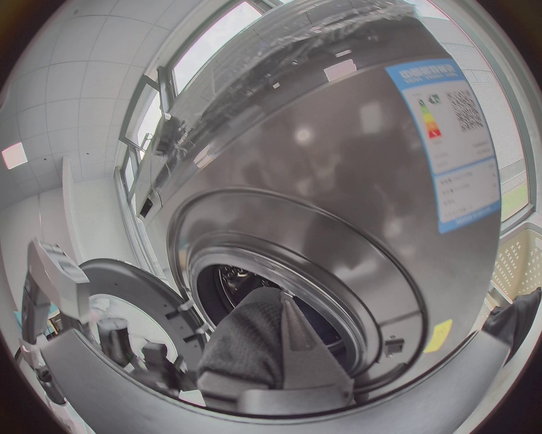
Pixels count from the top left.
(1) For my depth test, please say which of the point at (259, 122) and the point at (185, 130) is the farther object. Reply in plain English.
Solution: The point at (185, 130), it's more distant.
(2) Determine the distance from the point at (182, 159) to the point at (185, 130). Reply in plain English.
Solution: Roughly 31 mm.
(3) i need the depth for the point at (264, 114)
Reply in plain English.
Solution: It's 85 mm away.
